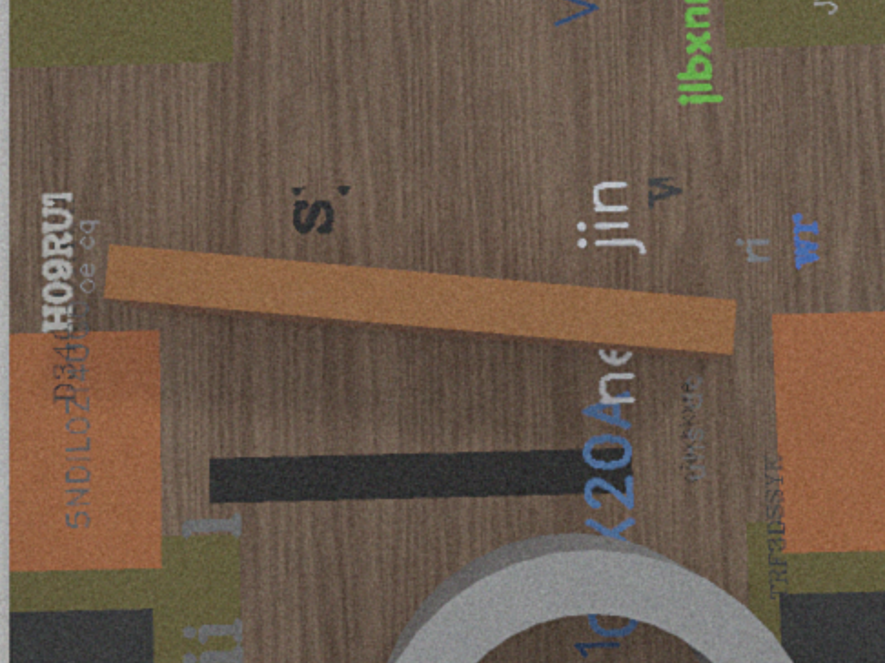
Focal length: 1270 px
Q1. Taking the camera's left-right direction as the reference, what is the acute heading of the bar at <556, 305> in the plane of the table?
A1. 5 degrees

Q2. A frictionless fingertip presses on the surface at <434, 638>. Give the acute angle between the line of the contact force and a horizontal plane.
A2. 90 degrees

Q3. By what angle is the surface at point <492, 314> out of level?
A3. 0 degrees

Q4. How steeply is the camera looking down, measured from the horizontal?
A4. 85 degrees

